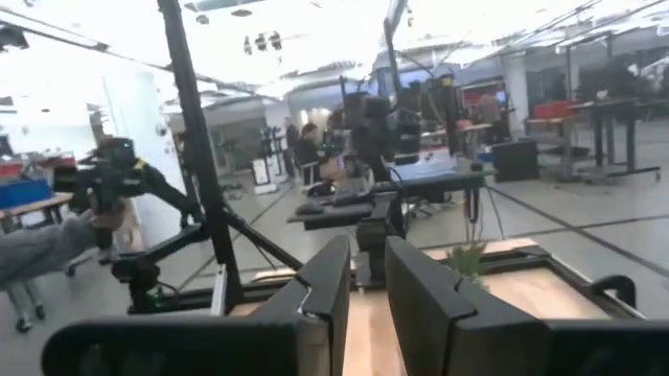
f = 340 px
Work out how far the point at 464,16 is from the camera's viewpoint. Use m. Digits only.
4.5
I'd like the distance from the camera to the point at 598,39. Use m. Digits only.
4.3
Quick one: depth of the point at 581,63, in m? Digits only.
4.4
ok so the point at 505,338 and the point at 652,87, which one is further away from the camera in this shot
point at 652,87
